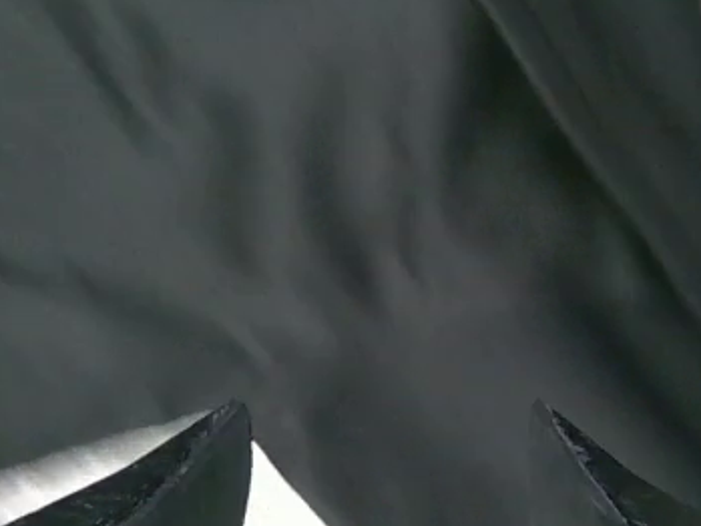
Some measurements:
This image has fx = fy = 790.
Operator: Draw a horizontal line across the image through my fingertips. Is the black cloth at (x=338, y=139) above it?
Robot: Yes.
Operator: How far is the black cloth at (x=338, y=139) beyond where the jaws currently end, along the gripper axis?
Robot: Approx. 8.7 cm.
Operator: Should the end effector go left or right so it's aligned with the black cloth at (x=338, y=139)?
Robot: Going by the photo, left.
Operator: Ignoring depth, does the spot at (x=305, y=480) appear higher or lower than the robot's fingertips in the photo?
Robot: In the photo, the spot at (x=305, y=480) appears lower than the robot's fingertips.
